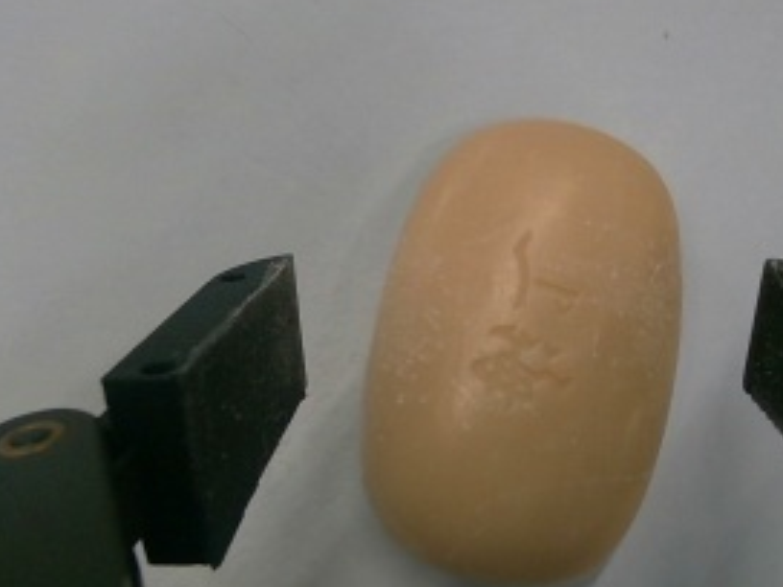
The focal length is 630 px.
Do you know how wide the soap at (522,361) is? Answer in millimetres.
roughly 56 millimetres

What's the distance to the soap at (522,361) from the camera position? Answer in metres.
roughly 0.11 metres

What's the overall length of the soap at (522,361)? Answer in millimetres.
roughly 89 millimetres

